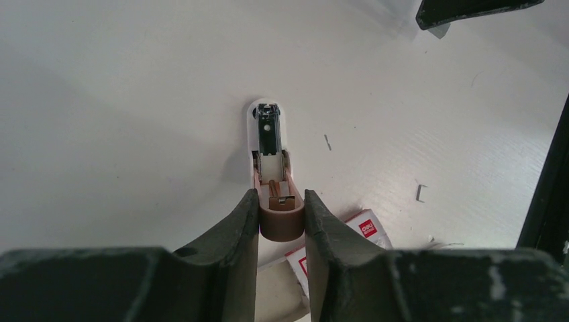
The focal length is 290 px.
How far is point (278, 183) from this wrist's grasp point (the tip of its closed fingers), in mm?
13

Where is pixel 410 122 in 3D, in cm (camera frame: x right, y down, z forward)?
(9.8, -3.3, 23.0)

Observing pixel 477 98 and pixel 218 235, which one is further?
pixel 477 98

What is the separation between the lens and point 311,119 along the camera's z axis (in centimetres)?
21.6

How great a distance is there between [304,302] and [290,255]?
0.116 feet

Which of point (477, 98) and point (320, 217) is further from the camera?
point (477, 98)

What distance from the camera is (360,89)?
226mm

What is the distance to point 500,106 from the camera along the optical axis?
0.25 m

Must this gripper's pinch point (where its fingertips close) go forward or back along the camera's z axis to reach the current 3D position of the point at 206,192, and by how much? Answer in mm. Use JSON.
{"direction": "forward", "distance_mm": 46}

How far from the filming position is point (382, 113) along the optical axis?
0.744 feet

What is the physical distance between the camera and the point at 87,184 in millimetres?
183

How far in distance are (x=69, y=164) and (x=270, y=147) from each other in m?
0.13

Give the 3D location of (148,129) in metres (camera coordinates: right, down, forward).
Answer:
(-0.093, -0.023, 0.194)

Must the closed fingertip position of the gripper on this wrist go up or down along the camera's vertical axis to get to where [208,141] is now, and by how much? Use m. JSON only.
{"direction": "up", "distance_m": 0.032}

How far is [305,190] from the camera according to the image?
144 millimetres

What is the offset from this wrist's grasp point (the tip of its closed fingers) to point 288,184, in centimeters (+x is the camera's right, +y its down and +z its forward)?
(0.3, -0.6, 1.0)

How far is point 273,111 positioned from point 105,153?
0.11 metres

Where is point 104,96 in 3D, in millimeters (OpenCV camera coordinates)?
(-122, -45, 192)

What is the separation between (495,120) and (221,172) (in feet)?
0.76

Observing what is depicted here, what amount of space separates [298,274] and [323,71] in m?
0.15

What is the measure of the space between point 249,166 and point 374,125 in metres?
0.10

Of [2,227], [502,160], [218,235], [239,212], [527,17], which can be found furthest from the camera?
[527,17]

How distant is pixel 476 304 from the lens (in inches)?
1.17

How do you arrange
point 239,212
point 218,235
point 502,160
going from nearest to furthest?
1. point 218,235
2. point 239,212
3. point 502,160

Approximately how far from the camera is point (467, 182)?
232mm

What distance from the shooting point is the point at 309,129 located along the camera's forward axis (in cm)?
21.4

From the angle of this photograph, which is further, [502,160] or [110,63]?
[502,160]
